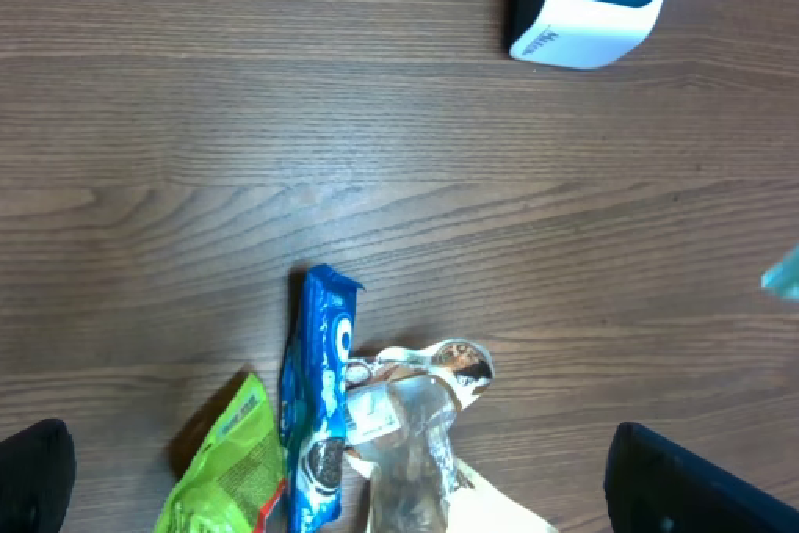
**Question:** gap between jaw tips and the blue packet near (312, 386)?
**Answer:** approx. 24.5 centimetres

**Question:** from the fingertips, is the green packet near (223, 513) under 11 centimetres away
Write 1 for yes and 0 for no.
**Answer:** 0

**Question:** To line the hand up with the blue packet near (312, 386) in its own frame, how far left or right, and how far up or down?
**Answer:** left by 1.4 centimetres; down by 14.5 centimetres

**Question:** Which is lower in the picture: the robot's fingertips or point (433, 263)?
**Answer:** the robot's fingertips

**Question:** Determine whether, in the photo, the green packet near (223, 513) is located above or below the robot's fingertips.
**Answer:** below

